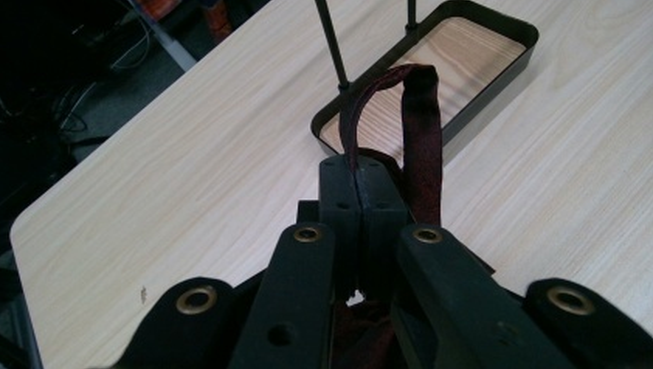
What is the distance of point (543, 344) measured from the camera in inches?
1.90

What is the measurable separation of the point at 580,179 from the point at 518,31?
0.470 feet

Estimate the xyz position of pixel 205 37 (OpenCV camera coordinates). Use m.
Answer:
(-0.550, -0.666, 1.521)

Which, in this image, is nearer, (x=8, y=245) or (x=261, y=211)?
(x=261, y=211)

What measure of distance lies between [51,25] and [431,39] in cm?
167.3

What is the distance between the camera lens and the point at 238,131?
0.370 m

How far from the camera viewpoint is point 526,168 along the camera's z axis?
26.8 cm

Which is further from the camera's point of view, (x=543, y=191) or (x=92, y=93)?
(x=92, y=93)

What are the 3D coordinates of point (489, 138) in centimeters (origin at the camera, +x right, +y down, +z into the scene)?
(13.9, -3.9, 28.7)

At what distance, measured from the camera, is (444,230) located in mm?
79

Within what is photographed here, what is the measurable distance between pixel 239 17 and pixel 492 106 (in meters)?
1.425

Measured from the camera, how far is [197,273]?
306mm

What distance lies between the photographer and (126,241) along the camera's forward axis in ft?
1.133

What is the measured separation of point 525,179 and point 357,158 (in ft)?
0.667

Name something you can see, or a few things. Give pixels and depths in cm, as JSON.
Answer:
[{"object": "tray", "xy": [494, 81], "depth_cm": 27.4}]

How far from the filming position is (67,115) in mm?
1518

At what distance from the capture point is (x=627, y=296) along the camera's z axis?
0.710 feet

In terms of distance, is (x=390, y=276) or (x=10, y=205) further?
(x=10, y=205)
